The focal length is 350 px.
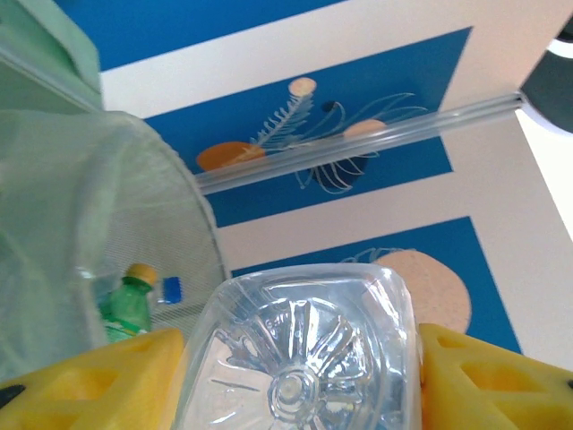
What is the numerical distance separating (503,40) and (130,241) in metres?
0.72

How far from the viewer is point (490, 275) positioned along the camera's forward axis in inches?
29.69

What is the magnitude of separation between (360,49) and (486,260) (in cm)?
52.0

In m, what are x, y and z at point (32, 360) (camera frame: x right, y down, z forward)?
(-0.121, 0.070, 0.166)

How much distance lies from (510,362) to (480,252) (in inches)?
31.49

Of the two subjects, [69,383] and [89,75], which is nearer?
[69,383]

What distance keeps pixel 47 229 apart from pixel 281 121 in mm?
617

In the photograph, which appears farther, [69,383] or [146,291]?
[146,291]

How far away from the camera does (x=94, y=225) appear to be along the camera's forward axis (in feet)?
0.59

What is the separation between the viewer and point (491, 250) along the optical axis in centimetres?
76.9

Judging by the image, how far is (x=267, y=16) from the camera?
1.644ft

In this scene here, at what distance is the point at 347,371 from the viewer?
8.9cm

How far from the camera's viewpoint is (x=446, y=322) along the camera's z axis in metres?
0.74

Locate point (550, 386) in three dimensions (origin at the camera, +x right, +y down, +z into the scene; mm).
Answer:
(46, 30, 61)

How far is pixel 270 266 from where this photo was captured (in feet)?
2.72

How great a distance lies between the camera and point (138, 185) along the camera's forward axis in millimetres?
346

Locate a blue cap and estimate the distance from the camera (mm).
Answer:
[172,288], 395 mm

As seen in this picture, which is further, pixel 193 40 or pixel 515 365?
pixel 193 40
